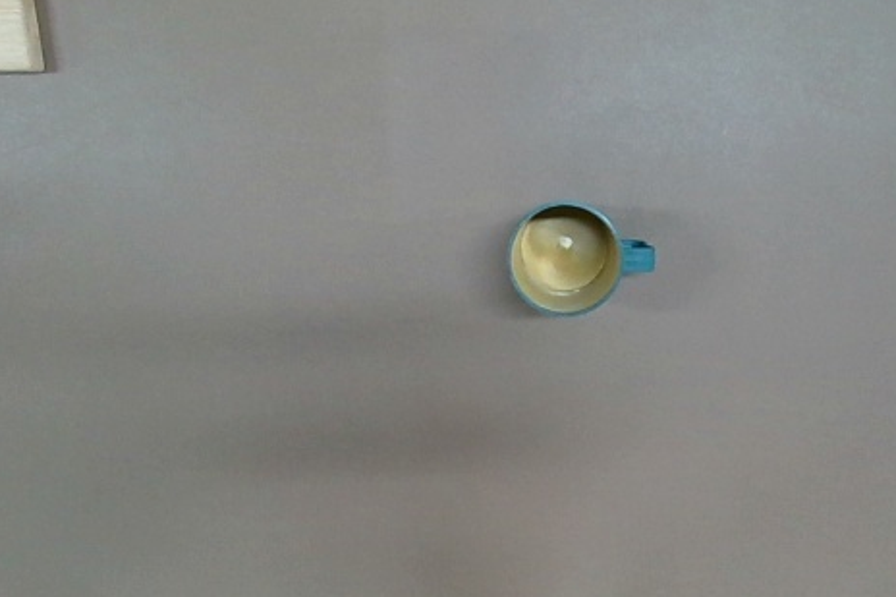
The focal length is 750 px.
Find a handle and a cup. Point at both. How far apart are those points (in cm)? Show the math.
Handle: at (636, 252), depth: about 59.1 cm
Cup: at (572, 257), depth: about 61.6 cm
Gap in the image plane: about 5.0 cm
Depth gap = 61.6 - 59.1 = 2.5 cm
Straight-line distance = sqrt(gap in the image plane^2 + depth gap^2) = sqrt(5.0^2 + 2.5^2) = 5.6 cm
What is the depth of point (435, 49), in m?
0.585
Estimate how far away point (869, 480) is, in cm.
65.3
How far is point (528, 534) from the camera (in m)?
0.675
